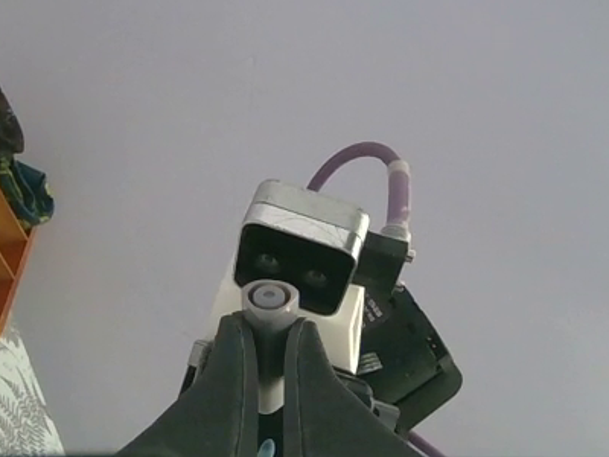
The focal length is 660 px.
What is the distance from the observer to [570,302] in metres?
0.770

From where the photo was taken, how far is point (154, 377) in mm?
733

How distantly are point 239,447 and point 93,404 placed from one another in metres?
0.704

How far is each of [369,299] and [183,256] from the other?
46.4 cm

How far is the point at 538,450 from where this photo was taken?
2.479 feet

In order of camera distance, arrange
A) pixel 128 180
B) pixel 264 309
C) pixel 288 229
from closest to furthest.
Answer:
pixel 264 309
pixel 288 229
pixel 128 180

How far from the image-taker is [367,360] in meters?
0.307

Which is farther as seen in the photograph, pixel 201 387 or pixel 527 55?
pixel 527 55

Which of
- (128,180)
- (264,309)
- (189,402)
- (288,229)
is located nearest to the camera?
(189,402)

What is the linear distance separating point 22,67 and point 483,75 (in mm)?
536

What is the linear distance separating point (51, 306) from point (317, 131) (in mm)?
363

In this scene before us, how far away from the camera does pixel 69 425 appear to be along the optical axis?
71.3 cm

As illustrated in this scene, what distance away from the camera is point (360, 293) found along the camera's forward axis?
0.253 meters

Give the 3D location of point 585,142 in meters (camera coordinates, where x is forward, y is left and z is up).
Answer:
(0.784, -0.332, 0.101)

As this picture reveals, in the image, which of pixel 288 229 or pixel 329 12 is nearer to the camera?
pixel 288 229

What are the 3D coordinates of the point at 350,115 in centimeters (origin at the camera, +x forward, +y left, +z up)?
(77.4, -5.4, 13.2)

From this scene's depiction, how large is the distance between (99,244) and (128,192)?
6.7 cm

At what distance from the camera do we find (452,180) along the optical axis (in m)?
0.772

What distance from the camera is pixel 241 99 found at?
76.6 centimetres

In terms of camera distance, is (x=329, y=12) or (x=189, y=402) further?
(x=329, y=12)

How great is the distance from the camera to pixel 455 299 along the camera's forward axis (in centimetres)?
75.8

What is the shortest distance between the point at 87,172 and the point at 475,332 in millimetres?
482

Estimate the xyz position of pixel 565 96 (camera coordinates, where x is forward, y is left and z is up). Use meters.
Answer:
(0.787, -0.309, 0.156)
